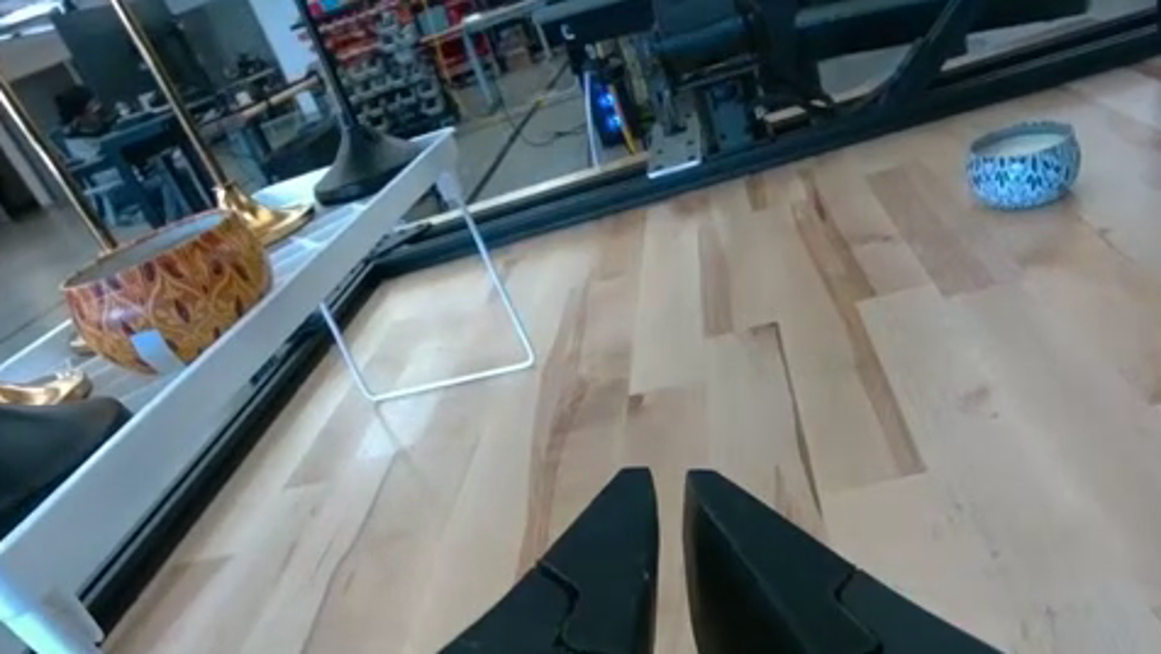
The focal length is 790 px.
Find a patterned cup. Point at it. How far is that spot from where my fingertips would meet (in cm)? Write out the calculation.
Where the fingertips would meet: at (669, 500), depth ≈ 11.0 cm
Patterned cup: at (164, 294), depth ≈ 24.1 cm
Ahead = object depth − fingertip depth = 24.1 − 11.0 = 13.1 cm
Right of the fingertips ≈ -14.2 cm
Down from the fingertips ≈ -4.0 cm
Distance = √(ahead² + right² + down²) = √(13.1² + (-14.2)² + (-4.0)²) = 19.7 cm
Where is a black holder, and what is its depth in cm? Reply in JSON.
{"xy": [376, 152], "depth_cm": 41.2}
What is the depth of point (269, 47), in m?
3.418
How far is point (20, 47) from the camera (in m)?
3.247
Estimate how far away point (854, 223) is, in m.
0.568
